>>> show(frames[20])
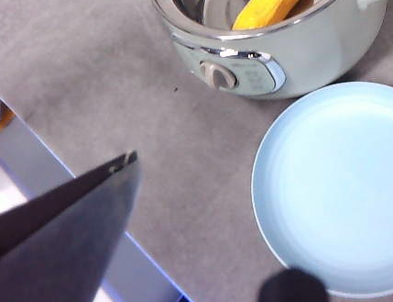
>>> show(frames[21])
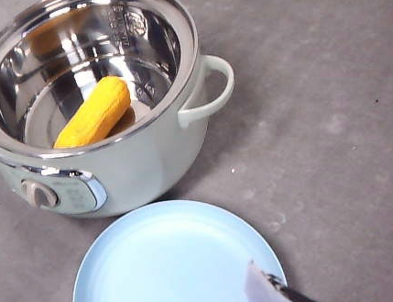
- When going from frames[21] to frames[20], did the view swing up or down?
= down
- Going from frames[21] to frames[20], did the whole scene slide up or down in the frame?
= up
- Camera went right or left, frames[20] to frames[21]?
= right
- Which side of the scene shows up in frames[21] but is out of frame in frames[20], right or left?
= right
